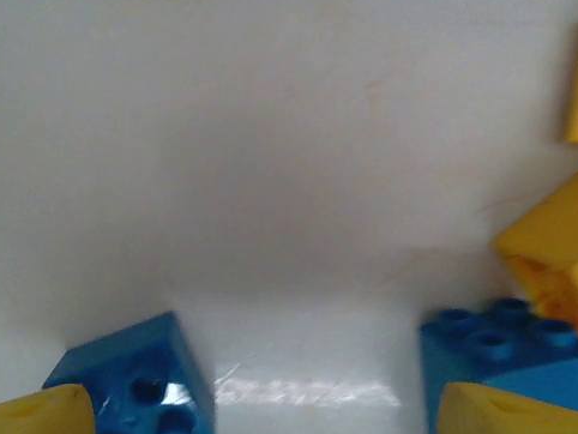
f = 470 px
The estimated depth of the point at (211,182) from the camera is 12.0 cm.
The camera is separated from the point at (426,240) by 13.1 cm.
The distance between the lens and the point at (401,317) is 13.3 cm.
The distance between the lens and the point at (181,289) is 12.2 cm.
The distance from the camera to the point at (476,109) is 12.8 cm.
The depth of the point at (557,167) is 13.4 cm.
